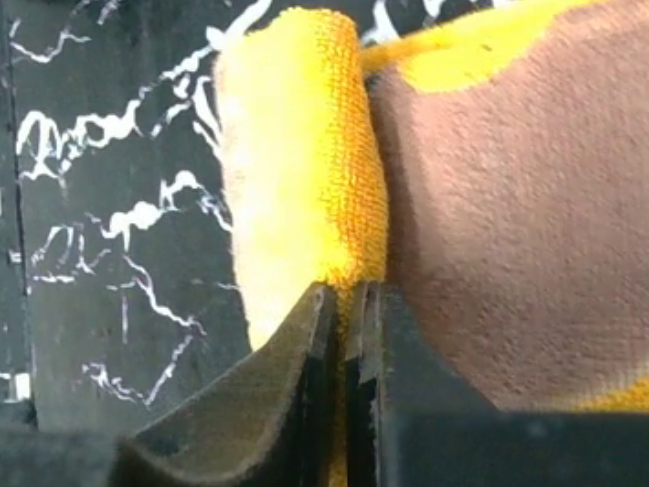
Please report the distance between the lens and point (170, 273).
257 mm

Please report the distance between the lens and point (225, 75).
165 mm

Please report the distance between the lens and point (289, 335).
112 mm

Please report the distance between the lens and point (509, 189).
141 mm

